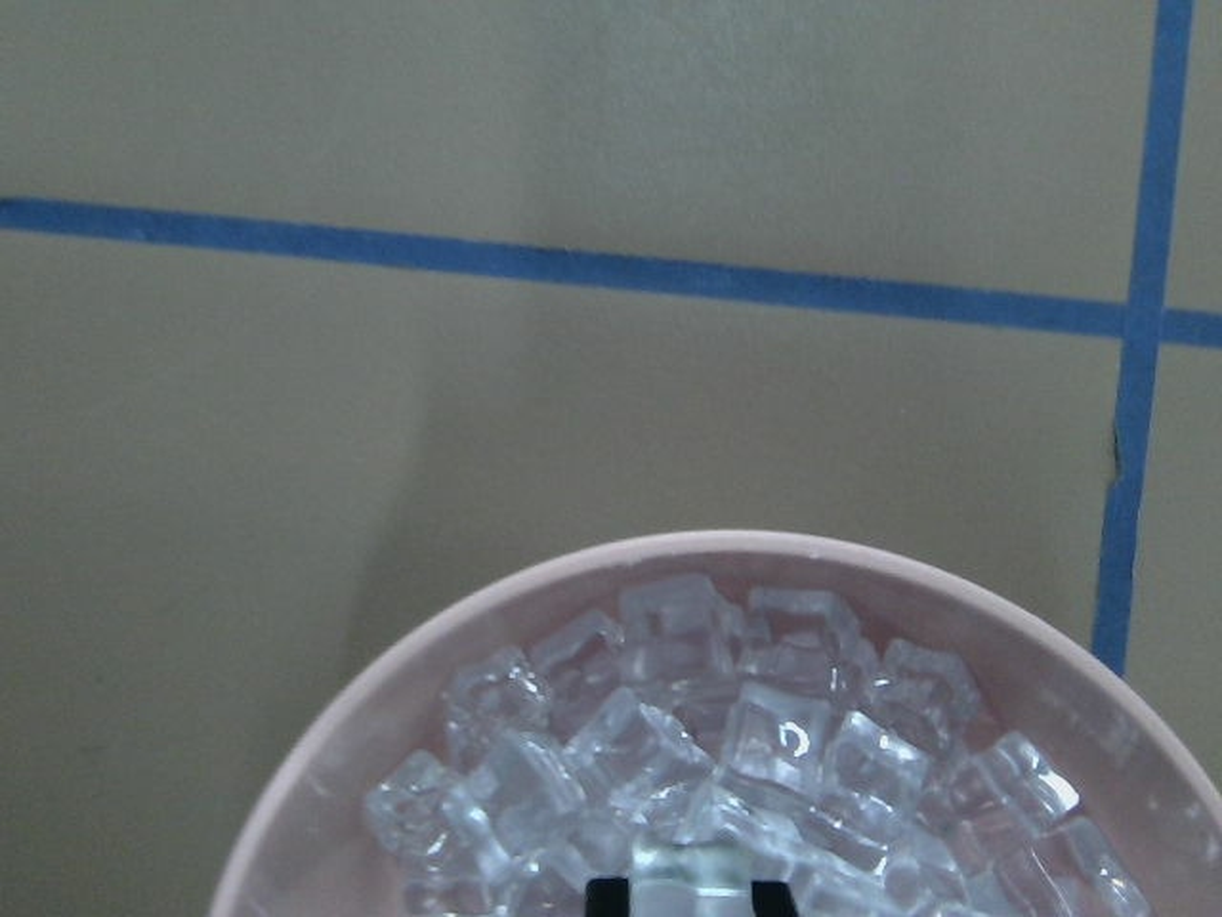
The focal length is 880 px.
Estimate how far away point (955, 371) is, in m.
0.252
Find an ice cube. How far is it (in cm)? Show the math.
Location: (493, 696)
Edge pixels: (448, 726), (540, 680)
Apparent size = √((540 - 448)² + (726 - 680)²) = 103 px
Actual size ≈ 2.4 cm
Depth = focal length · actual size / apparent size = 880 · 2.4 / 103 = 20.5 cm
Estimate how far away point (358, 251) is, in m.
0.259
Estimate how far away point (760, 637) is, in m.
0.203
